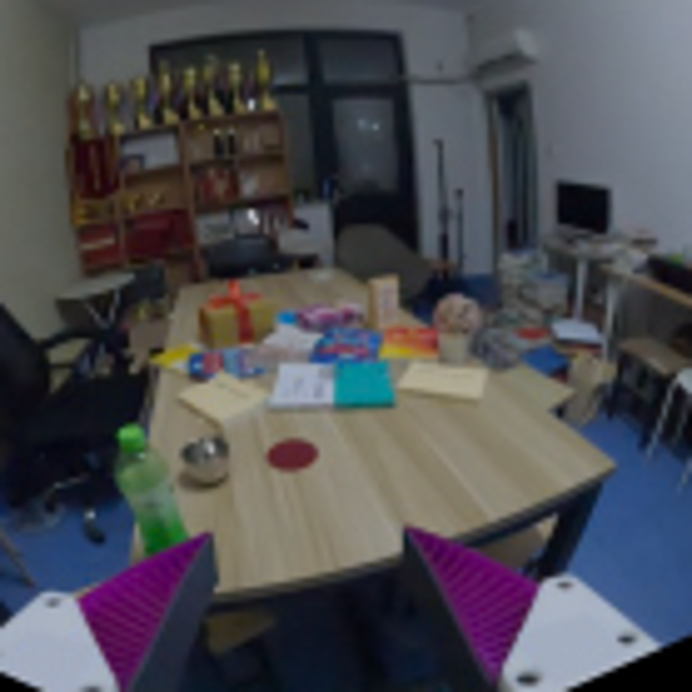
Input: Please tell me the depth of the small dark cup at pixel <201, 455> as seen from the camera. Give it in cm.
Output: Roughly 66.0 cm.
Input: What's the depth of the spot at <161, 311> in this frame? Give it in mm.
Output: Roughly 2742 mm.
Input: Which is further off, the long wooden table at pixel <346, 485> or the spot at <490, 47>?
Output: The spot at <490, 47>.
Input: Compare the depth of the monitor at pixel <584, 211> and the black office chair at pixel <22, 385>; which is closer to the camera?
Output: The black office chair.
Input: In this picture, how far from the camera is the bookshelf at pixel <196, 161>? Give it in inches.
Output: Roughly 117.6 in.
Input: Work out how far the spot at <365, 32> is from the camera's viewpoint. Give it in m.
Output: Roughly 3.220 m.
